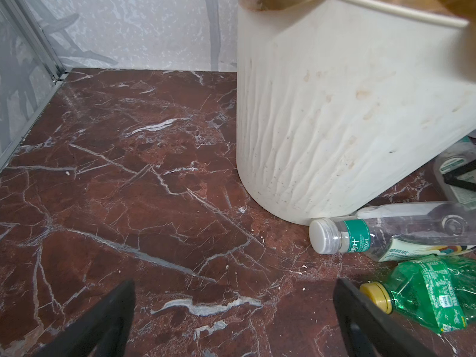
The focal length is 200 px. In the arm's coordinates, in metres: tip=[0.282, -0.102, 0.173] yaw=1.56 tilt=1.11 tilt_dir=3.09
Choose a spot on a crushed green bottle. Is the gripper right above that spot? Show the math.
Crushed green bottle: pixel (449, 287)
Going straight down, the gripper lands at: (220, 319)
Error right in the picture ≈ 0.253 m
Error up in the picture ≈ 0.023 m
Picture right, in the arm's axes = (cos(yaw), sin(yaw)) = (cos(1.56), sin(1.56)) = (0.011, 1.000)
Picture up, in the arm's axes = (-sin(yaw), cos(yaw)) = (-1.000, 0.011)
Move = error right × picture right + error up × picture up = 0.253 × (0.011, 1.000) + 0.023 × (-1.000, 0.011) = (-0.020, 0.253) m
Target = tip + move = (0.282, -0.102) + (-0.020, 0.253) = (0.262, 0.151) m
Distance to move = √((-0.020)² + 0.253²) = 0.254 m
Lined up (within 0.02 m)? 0.254 ≥ 0.02, so no
